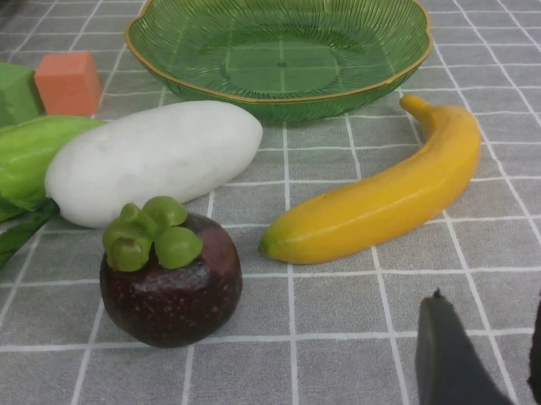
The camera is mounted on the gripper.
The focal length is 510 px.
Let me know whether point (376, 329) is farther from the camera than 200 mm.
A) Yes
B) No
A) Yes
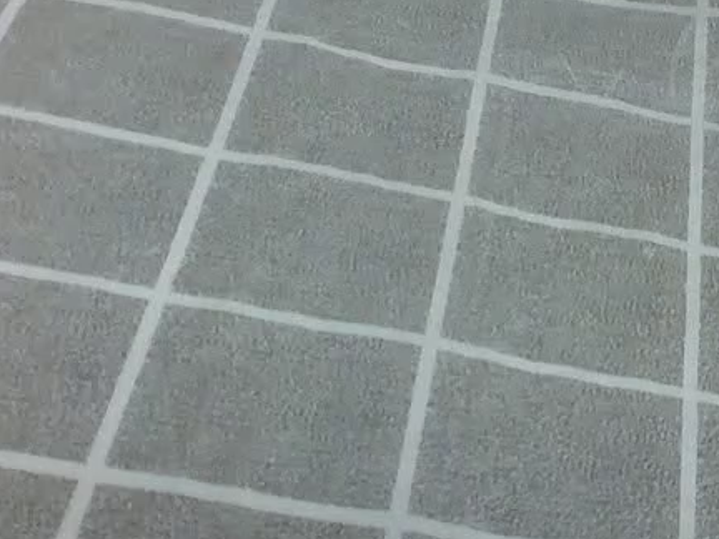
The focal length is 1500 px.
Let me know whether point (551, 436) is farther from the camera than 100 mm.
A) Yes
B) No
A) Yes
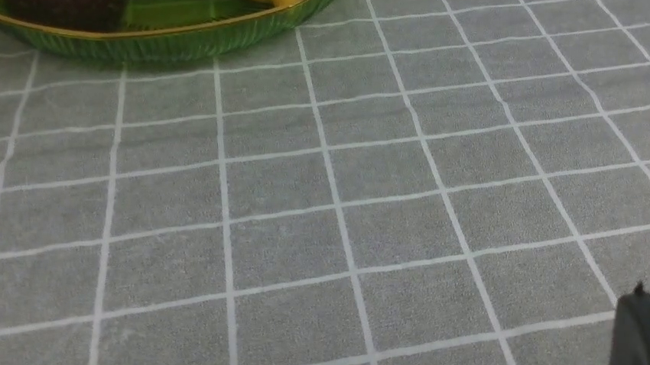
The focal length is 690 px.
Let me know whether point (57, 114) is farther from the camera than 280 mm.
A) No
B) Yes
B) Yes
